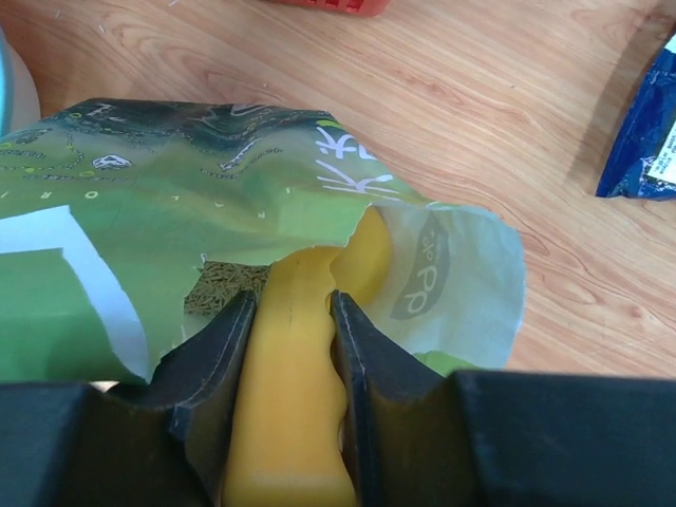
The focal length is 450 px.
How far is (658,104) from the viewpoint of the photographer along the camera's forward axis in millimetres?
309

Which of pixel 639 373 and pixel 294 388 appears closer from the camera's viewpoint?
pixel 294 388

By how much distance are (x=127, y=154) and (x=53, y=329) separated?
0.390 ft

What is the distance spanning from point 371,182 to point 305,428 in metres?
0.102

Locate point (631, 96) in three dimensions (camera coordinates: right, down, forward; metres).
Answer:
(0.211, -0.114, 0.349)

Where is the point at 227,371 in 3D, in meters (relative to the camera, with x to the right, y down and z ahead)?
(-0.021, 0.023, 0.085)

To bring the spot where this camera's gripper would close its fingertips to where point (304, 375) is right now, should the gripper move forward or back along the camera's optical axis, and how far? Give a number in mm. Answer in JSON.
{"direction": "back", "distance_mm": 49}

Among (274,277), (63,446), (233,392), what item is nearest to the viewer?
(63,446)

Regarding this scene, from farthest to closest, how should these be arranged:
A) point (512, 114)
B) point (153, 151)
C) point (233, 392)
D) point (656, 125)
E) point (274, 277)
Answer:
point (512, 114)
point (656, 125)
point (153, 151)
point (274, 277)
point (233, 392)

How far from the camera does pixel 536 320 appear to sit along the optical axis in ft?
1.190

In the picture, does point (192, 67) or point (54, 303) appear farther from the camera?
point (192, 67)

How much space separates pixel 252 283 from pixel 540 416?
11.7 cm

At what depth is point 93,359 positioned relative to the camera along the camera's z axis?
7.0 cm

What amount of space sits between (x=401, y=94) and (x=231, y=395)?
0.968 feet

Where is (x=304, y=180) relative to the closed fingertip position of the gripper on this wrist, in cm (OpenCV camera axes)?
(1.0, -4.2, 0.8)

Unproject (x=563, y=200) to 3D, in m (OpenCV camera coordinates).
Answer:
(0.166, -0.040, 0.355)

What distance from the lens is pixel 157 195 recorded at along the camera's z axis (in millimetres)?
129

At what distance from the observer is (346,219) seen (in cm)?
13.2

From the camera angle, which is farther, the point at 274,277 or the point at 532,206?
the point at 532,206

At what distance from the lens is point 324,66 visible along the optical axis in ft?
1.091

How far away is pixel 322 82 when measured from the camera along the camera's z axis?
13.14 inches

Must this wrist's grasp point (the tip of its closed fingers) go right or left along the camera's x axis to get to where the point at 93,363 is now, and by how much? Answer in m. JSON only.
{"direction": "left", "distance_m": 0.018}

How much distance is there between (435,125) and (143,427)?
1.092 ft

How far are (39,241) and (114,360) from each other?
0.028 meters

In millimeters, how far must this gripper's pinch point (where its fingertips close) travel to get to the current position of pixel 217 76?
244

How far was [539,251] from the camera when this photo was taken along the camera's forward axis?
35.7 cm

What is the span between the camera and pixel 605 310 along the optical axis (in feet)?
1.200
